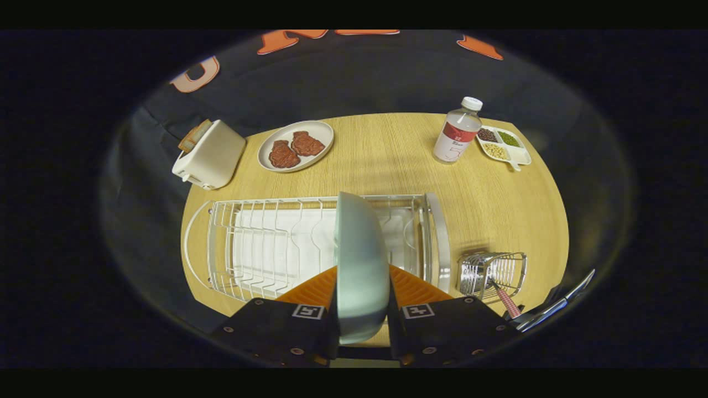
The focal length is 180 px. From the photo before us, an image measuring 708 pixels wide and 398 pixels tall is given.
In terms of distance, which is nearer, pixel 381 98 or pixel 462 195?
pixel 462 195

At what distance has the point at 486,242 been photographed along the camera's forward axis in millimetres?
285

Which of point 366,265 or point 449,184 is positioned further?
point 449,184

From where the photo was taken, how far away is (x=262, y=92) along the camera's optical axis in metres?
0.400

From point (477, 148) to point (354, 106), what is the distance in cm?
37.2

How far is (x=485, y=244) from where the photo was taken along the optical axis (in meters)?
0.284

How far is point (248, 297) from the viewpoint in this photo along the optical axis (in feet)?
1.065

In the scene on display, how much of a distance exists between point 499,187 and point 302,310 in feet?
1.391

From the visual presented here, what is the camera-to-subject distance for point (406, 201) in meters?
0.322

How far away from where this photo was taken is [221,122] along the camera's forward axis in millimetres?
341

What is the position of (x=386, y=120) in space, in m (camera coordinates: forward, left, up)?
(0.406, -0.068, 0.247)

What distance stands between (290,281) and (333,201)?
0.205m

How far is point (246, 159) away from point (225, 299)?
1.544ft

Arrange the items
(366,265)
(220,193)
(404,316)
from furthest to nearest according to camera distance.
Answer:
(220,193) → (366,265) → (404,316)

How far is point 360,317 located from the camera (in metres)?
0.085

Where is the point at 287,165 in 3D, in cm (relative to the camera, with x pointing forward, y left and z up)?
(39.1, 16.7, 11.1)

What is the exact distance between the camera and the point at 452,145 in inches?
10.65
